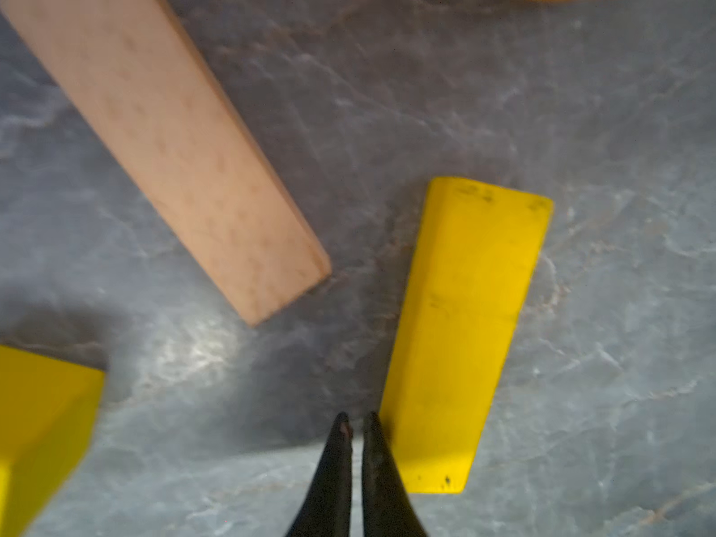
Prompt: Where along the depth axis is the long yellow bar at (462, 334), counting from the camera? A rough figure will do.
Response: 81 mm.

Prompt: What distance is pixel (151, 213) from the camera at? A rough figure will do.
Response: 77 mm.

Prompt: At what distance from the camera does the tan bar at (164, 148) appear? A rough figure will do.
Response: 62 mm.

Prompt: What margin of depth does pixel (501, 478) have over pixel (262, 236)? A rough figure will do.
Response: 53 mm.

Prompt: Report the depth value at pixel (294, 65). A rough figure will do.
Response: 73 mm.

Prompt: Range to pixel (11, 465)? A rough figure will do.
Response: 60 mm.

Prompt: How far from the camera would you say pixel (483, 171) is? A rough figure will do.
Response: 88 mm.

